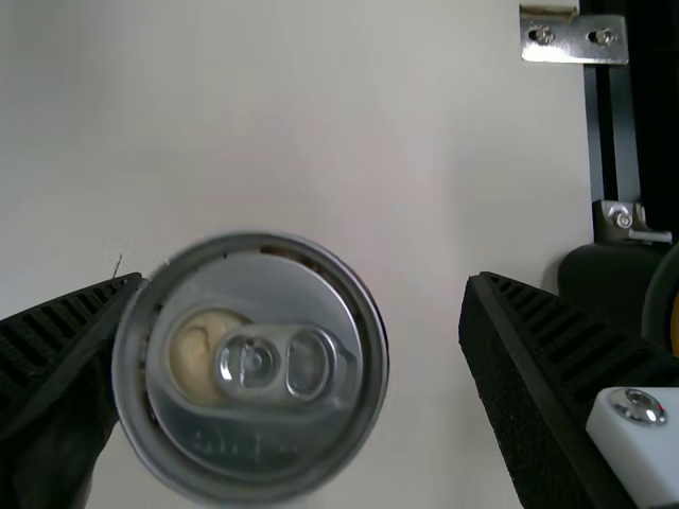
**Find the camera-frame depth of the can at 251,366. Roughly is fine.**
87 millimetres or so.

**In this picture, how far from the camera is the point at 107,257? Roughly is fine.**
That's 231 millimetres.

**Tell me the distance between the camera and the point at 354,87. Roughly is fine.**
About 252 millimetres from the camera.

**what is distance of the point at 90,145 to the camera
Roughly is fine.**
Maybe 240 millimetres.

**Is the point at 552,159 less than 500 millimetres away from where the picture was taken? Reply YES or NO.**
YES

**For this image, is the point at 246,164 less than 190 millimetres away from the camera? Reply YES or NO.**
NO

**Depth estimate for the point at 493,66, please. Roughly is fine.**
258 millimetres.

